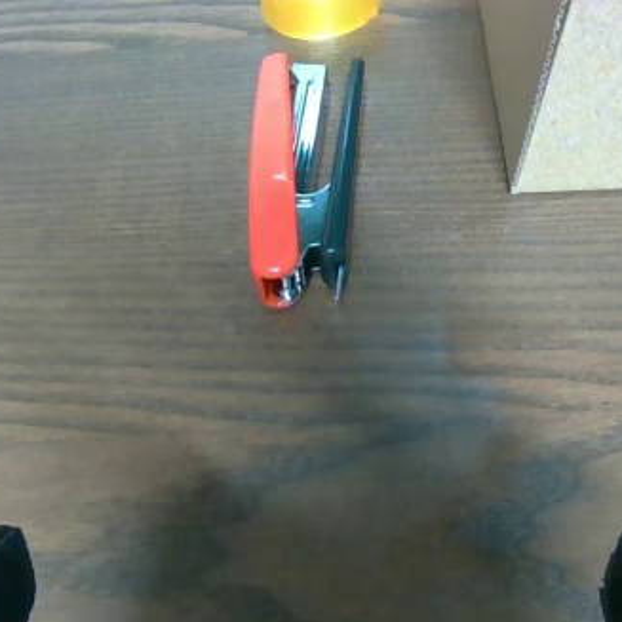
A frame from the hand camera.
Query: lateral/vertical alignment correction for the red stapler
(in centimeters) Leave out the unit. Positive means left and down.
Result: +0.4, -2.2
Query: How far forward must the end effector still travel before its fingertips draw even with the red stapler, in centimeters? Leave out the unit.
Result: 12.4
